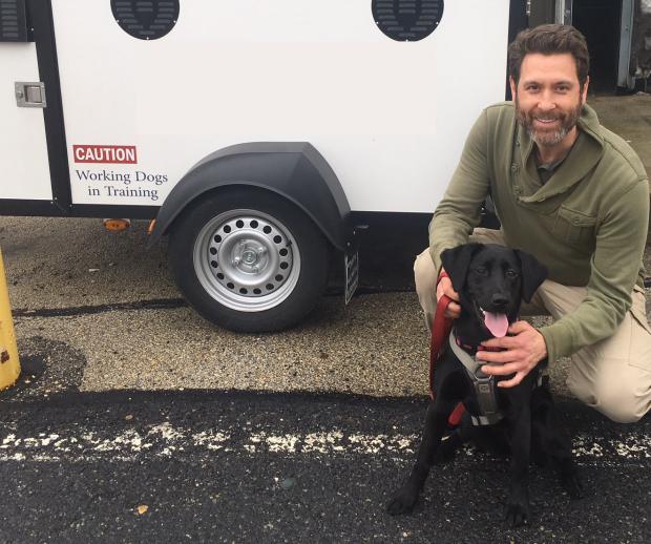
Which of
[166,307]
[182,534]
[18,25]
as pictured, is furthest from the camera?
[166,307]

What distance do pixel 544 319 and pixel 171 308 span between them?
2.18 metres

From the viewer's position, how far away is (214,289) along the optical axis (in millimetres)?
4039

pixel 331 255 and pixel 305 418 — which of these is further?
pixel 331 255

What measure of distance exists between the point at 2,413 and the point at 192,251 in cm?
122

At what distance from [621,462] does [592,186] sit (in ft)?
3.58

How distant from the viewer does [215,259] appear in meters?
3.99

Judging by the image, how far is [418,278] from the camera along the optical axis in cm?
321

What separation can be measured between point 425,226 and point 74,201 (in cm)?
194

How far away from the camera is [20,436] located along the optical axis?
3098mm

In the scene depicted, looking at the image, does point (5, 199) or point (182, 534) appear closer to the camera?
point (182, 534)

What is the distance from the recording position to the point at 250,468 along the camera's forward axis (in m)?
2.87

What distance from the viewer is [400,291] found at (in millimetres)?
4629

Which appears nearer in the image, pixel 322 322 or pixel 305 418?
pixel 305 418

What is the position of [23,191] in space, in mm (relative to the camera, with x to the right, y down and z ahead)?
(-1669, -444, 4074)

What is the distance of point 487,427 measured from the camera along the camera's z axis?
2.74 meters

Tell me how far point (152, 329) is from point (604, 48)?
33.5 feet

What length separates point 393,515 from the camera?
2.60 m

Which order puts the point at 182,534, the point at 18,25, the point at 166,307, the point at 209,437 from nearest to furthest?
the point at 182,534 < the point at 209,437 < the point at 18,25 < the point at 166,307

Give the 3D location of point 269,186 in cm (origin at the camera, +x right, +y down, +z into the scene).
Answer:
(-28, -43, 369)

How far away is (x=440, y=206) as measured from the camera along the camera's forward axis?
3189 millimetres

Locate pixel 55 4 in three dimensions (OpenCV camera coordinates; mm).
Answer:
(-1380, -1364, 3762)

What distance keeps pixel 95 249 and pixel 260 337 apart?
2.05m
